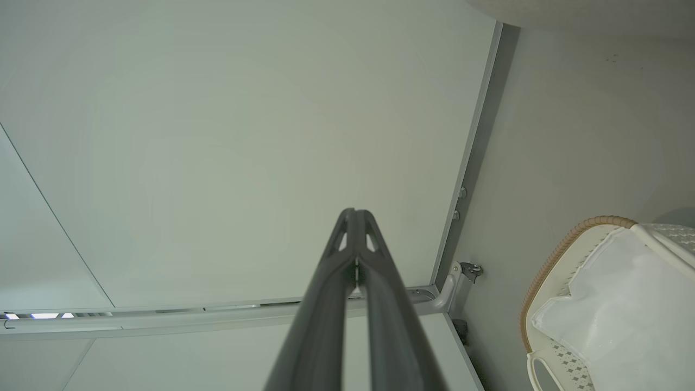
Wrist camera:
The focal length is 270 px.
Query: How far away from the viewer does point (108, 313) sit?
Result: Looks like 854 mm.
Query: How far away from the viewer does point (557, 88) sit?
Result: Looks like 534 mm.
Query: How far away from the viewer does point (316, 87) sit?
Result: Looks like 639 mm.
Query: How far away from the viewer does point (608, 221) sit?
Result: Looks like 305 mm.
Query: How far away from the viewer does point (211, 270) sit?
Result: Looks like 886 mm.
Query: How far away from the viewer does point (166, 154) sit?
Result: Looks like 678 mm.
